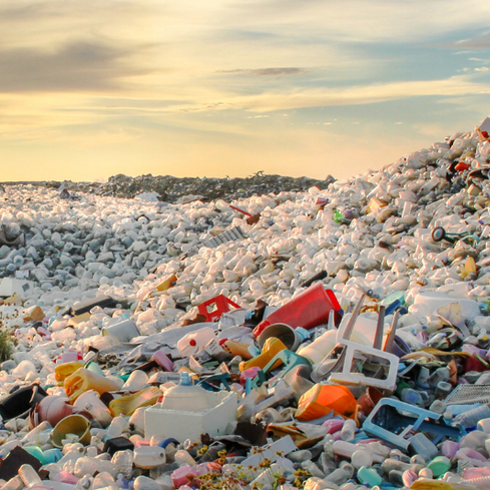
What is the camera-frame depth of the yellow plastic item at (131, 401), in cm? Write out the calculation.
Edge pixels: (110, 411), (162, 392)
Physical size across the view ≈ 34.7 cm
Size in the image = √((162 − 110)² + (411 − 392)²) = 55 px
Focal length ≈ 810 px
Distance = focal length × physical size ÷ size in the image = 810 × 34.7 ÷ 55 = 511.0 cm
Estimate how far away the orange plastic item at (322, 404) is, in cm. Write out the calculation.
Edge pixels: (296, 410), (357, 405)
Physical size across the view ≈ 34.7 cm
Size in the image = √((357 − 296)² + (410 − 405)²) = 61 px
Distance = focal length × physical size ÷ size in the image = 810 × 34.7 ÷ 61 = 460.8 cm
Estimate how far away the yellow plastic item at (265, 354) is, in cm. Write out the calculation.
Edge pixels: (242, 372), (280, 339)
Physical size across the view ≈ 33.5 cm
Size in the image = √((280 − 242)² + (372 − 339)²) = 50 px
Distance = focal length × physical size ÷ size in the image = 810 × 33.5 ÷ 50 = 542.7 cm
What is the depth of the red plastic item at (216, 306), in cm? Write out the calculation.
Edge pixels: (197, 305), (240, 306)
Physical size across the view ≈ 37.3 cm
Size in the image = √((240 − 197)² + (306 − 305)²) = 43 px
Distance = focal length × physical size ÷ size in the image = 810 × 37.3 ÷ 43 = 702.6 cm
